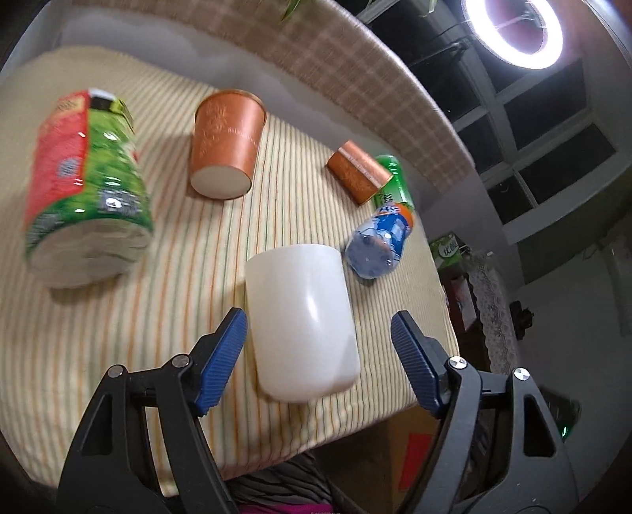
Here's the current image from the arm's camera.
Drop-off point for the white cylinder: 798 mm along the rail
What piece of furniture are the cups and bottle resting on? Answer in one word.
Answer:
Table
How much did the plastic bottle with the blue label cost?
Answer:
I can't tell what the bottle cost from the photo.
Report the depth value at the smaller orange cup @ <357, 171>. I need it in centimetres. Return JSON.
Answer:
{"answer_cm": 33.2}
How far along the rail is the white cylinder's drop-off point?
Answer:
The drop-off point is 798 mm along the rail.
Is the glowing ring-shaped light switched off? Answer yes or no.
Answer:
No
what depth is the white cup @ <301, 320> at
I need it in centimetres. Return JSON.
Answer:
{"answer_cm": 13.5}
